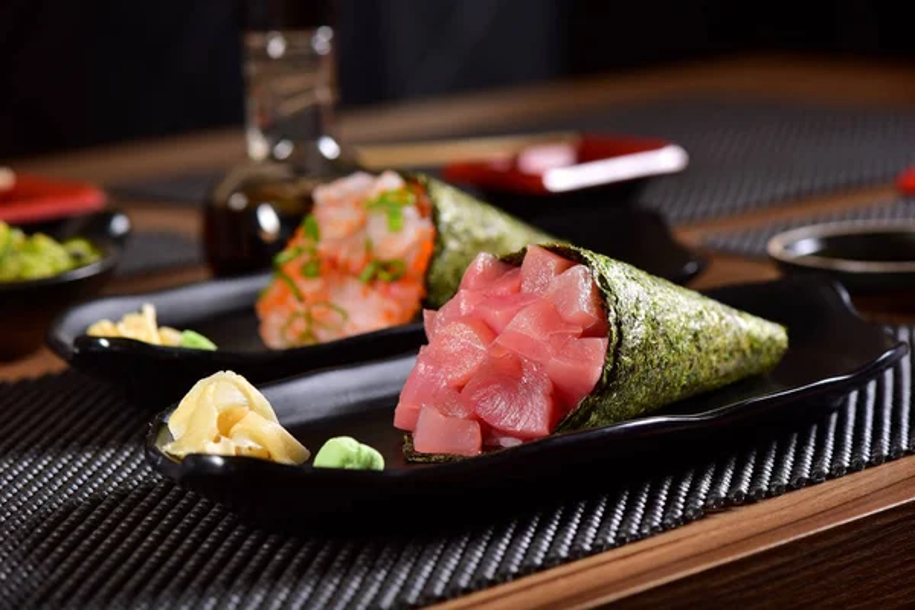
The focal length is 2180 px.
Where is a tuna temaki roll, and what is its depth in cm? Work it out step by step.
Location: (568, 351)
Edges: (406, 382), (781, 327)
Size in the image = sqrt((781 - 406)^2 + (382 - 327)^2) = 379 px
Physical size: about 10.7 cm
Distance = focal length * physical size / size in the image = 2180 * 10.7 / 379 = 61.5 cm
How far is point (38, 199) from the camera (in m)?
0.973
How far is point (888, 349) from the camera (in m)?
0.661
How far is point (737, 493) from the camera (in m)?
0.599
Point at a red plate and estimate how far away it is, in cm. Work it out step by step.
Location: (572, 165)
Edges: (444, 177), (688, 156)
Size in the image = sqrt((688 - 444)^2 + (177 - 156)^2) = 245 px
Physical size: about 10.9 cm
Distance = focal length * physical size / size in the image = 2180 * 10.9 / 245 = 97.0 cm
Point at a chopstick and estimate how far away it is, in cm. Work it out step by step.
Location: (452, 150)
Edges: (356, 157), (578, 138)
Size in the image = sqrt((578 - 356)^2 + (157 - 138)^2) = 223 px
Physical size: about 12.1 cm
Distance = focal length * physical size / size in the image = 2180 * 12.1 / 223 = 118.3 cm
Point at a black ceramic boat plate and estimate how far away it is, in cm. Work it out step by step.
Location: (537, 462)
Edges: (165, 475), (903, 353)
Size in the image = sqrt((903 - 165)^2 + (475 - 353)^2) = 748 px
Physical size: about 20.8 cm
Distance = focal length * physical size / size in the image = 2180 * 20.8 / 748 = 60.6 cm
